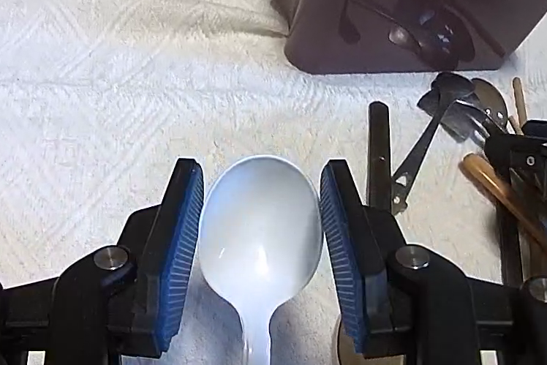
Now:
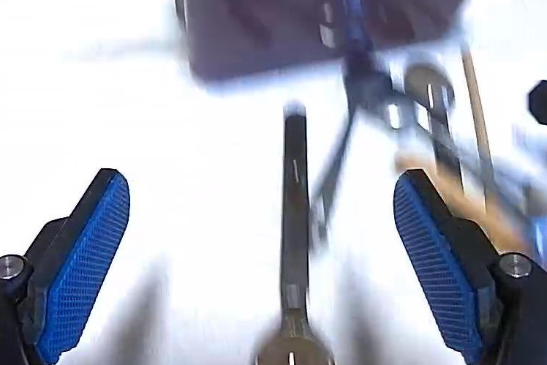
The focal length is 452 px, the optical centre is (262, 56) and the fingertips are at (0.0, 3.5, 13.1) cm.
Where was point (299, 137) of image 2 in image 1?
[383, 136]
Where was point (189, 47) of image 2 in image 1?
[288, 37]
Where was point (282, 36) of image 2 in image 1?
[371, 41]
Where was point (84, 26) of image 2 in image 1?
[180, 0]
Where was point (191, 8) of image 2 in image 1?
out of view
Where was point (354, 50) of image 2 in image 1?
[431, 65]
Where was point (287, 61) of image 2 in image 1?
[373, 66]
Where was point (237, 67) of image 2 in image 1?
[328, 64]
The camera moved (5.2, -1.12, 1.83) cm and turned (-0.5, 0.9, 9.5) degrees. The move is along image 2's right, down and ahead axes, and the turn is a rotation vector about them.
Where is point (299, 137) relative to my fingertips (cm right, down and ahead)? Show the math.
Same point in image 1: (383, 136)
Lens distortion: small
Without the rotation = (383, 136) rotated by (0.5, -0.9, -9.5) degrees = (386, 111)
Shift in x = 386 - 299 = 87 px
Pixels from centre = 386 - 262 = 124 px
Depth = (focal length · move right - pixels from centre · move ahead) / shift = (452 · 5.2 - 124 · 1.83) / 87 = (2350.4 - 226.92) / 87 = 2123.48 / 87 = 24.4 cm
Right of the camera = (x - centre x) · depth / focal length = (299 - 262) · 24.4 / 452 = 2.0 cm
Down from the camera = (y - centre y) · depth / focal length = (137 - 56) · 24.4 / 452 = 4.4 cm
From the fingertips = (right, down, depth) - fingertips = (2.0, 4.4, 24.4) - (0.0, 3.5, 13.1) = (2.0, 0.9, 11.3) cm
Between the fingers? no
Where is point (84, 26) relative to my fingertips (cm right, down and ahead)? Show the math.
Same point in image 1: (180, 0)
Lens distortion: too large to triangulate
Estimated depth ≈ 28.9 cm
Right of the camera ≈ -12.1 cm
Down from the camera ≈ -2.0 cm
From the fingertips = (right, down, depth) - fingertips = (-12.1, -2.0, 28.9) - (0.0, 3.5, 13.1) = (-12.1, -5.5, 15.8) cm
Between the fingers? no
